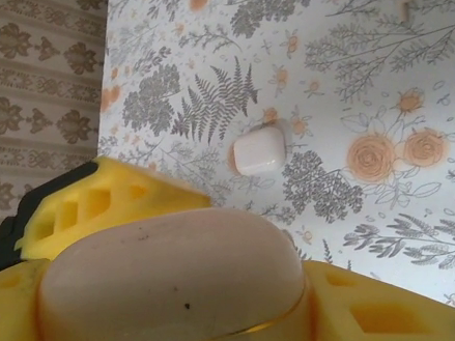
* **farther from lens, the case at [260, 150] or the disc at [167, 275]:** The case.
* **gripper opening for the case at [260, 150]:** 6 centimeters.
* **point-to-point distance the disc at [167, 275]–the case at [260, 150]:** 35 centimeters.
